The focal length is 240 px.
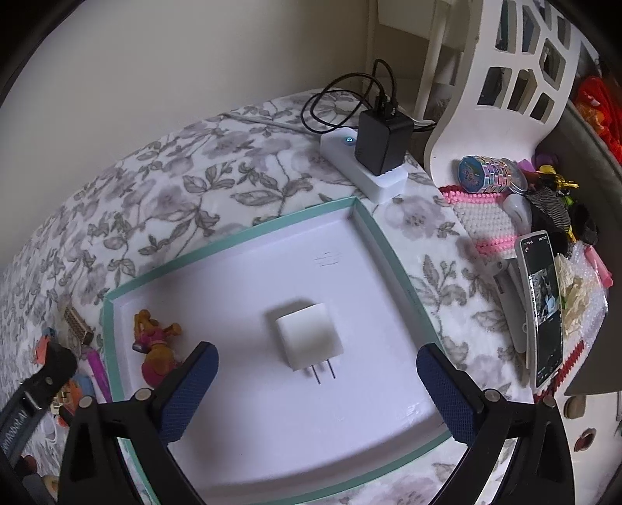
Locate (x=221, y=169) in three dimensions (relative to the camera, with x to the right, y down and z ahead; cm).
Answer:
(-12.9, -14.4, 28.8)

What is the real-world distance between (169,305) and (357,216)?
8.39 inches

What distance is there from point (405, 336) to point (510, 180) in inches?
11.90

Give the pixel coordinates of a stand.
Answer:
[542,307]

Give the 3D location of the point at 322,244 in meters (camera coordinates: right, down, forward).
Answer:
(0.007, -0.029, 0.235)

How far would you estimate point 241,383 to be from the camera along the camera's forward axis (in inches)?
7.22

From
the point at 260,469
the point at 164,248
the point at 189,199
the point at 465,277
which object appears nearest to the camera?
the point at 260,469

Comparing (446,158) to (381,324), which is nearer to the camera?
(381,324)

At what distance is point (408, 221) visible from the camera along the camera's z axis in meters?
0.248

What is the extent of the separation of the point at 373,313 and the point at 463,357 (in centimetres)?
10.2

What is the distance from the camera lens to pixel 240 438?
0.163 meters

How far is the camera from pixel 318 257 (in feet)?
0.753

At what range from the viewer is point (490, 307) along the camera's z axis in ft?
0.676

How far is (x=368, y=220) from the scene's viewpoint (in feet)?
0.722

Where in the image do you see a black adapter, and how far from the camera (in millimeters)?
[383, 144], 196 millimeters

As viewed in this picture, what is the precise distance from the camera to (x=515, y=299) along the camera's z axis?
0.682 feet

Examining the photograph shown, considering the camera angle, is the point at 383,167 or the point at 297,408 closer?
the point at 297,408

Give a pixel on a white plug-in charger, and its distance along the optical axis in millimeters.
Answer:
(307,336), 173 millimeters

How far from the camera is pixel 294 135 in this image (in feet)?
1.025
